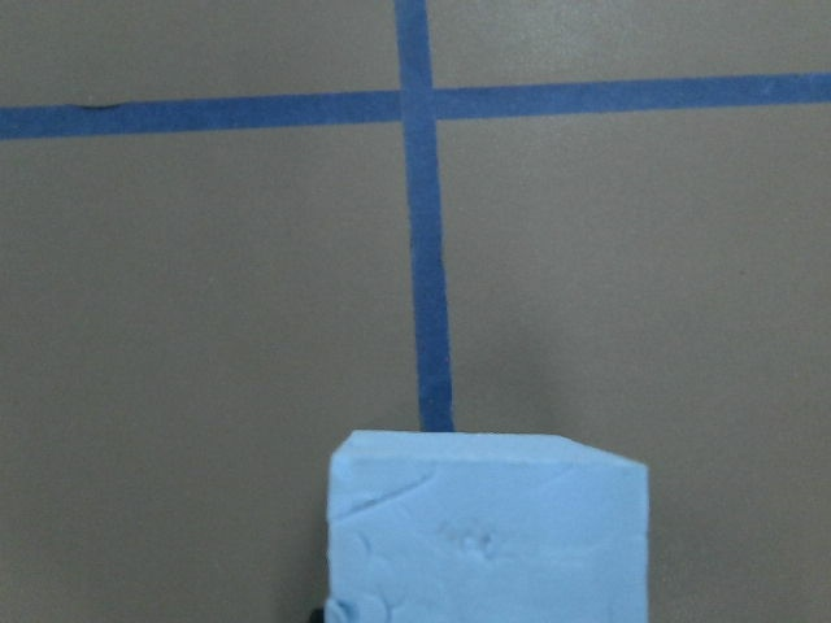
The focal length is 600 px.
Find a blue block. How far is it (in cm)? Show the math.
Position in the image: (457, 526)
Opposite edges: (330, 526), (647, 526)
Apparent size = 647 − 330 = 317 px
Physical size ≈ 6.0 cm
Distance from the camera = focal length × physical size / apparent size = 600 × 6.0 / 317 = 11.4 cm
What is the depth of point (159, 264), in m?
0.176
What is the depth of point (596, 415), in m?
0.176
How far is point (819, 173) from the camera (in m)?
0.186
